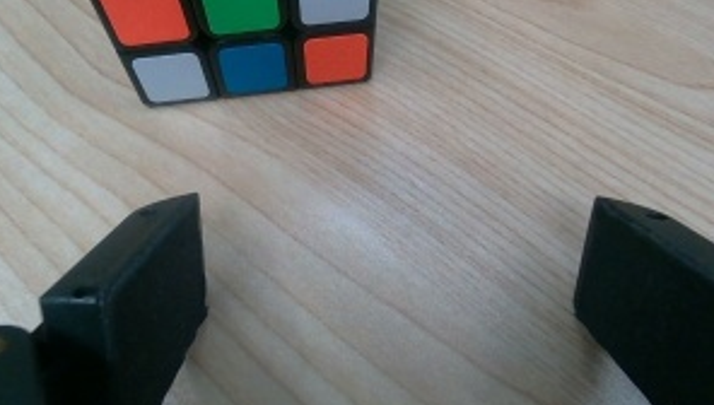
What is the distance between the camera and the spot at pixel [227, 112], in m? That's 0.125 meters.
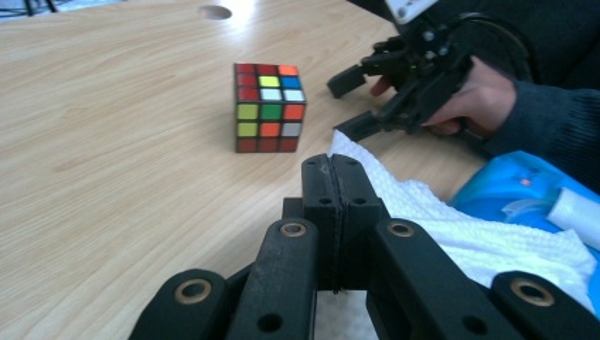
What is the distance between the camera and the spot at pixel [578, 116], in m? That's 0.263 meters.
